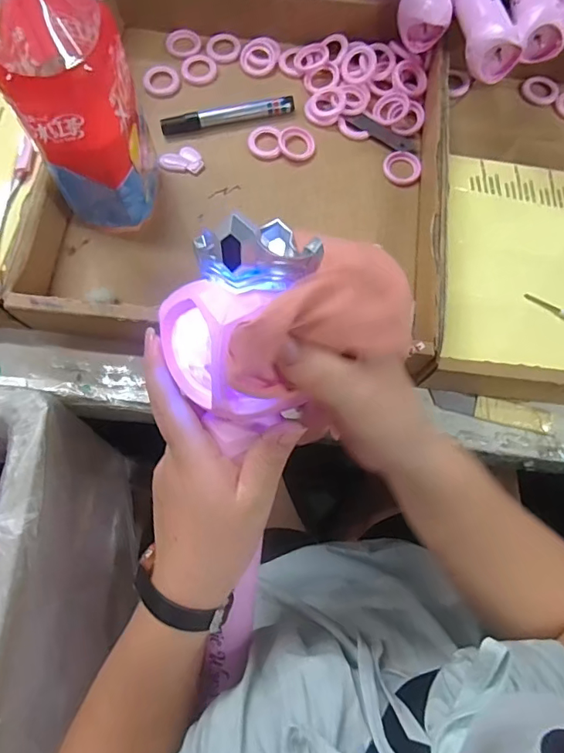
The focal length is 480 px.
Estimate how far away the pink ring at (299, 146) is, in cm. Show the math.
Opposite edges: (278, 144), (315, 144)
Physical size ≈ 3.7 cm
Apparent size = 315 - 278 = 37 px
Depth = focal length · physical size / apparent size = 480 · 3.7 / 37 = 48.0 cm
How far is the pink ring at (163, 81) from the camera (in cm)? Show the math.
Opposite edges: (142, 81), (180, 81)
Physical size ≈ 4.0 cm
Apparent size = 180 - 142 = 38 px
Depth = focal length · physical size / apparent size = 480 · 4.0 / 38 = 50.5 cm
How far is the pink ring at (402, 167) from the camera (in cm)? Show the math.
Opposite edges: (382, 169), (422, 169)
Physical size ≈ 4.0 cm
Apparent size = 422 - 382 = 40 px
Depth = focal length · physical size / apparent size = 480 · 4.0 / 40 = 48.0 cm
